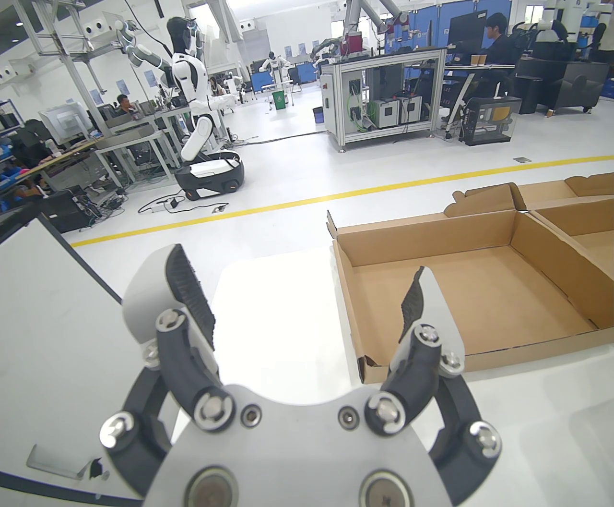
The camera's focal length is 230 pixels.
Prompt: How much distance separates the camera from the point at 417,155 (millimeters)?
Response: 2417 millimeters

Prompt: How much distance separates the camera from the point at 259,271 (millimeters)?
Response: 466 millimeters

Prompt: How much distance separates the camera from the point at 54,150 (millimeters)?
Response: 2700 millimeters

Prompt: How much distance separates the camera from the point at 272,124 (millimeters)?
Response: 4474 millimeters

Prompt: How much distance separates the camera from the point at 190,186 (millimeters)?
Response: 2392 millimeters

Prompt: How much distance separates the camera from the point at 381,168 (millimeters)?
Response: 2313 millimeters

